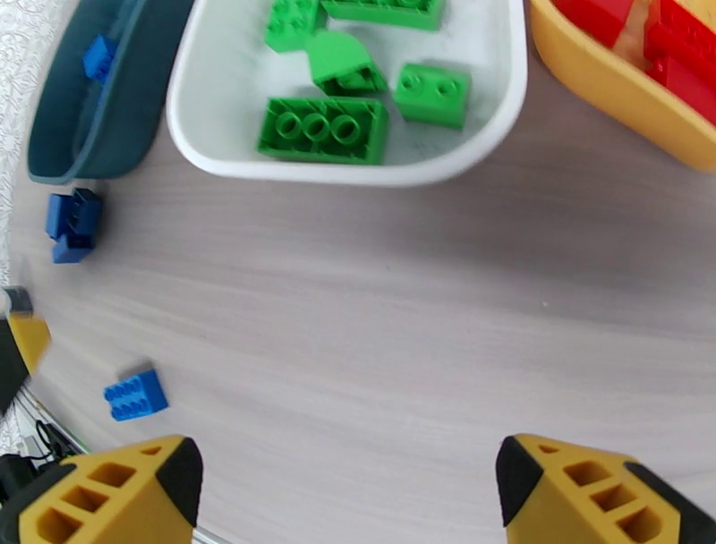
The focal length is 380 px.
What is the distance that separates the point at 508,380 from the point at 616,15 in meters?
0.20

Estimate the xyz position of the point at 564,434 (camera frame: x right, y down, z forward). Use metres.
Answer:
(0.111, 0.084, 0.163)

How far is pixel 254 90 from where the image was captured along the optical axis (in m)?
0.21

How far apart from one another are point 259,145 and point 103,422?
318mm

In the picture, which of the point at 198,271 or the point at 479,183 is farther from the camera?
the point at 198,271

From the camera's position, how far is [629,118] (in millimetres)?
128

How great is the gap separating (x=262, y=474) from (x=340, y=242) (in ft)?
0.54

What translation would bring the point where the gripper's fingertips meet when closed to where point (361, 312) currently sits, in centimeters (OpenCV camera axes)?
(0.0, -3.0, 10.7)

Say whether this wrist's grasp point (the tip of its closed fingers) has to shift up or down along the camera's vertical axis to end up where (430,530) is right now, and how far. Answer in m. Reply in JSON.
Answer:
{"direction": "down", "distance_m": 0.108}

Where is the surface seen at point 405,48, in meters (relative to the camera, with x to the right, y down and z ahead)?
(0.028, -0.126, 0.179)

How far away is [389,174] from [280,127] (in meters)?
0.09

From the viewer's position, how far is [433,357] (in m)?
0.18

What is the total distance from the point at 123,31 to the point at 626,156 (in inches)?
17.12

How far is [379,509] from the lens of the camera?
199 mm

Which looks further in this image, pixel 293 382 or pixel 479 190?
pixel 293 382

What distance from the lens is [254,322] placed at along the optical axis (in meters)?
0.22

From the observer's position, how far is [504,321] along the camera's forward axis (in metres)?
0.17

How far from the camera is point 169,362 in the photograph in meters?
0.25

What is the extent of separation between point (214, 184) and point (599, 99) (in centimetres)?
22.5

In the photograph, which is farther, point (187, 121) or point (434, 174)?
point (187, 121)

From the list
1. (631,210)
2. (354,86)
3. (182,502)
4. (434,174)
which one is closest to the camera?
(182,502)

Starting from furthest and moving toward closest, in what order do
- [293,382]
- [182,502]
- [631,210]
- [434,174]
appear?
[293,382]
[631,210]
[434,174]
[182,502]

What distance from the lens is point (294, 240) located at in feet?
0.68

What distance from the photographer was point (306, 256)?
20.5 cm

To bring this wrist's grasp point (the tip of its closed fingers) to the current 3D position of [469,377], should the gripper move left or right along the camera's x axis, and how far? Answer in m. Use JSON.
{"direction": "right", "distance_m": 0.055}

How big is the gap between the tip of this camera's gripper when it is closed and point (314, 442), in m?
0.13

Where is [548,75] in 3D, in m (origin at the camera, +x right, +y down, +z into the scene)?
(0.101, -0.105, 0.155)
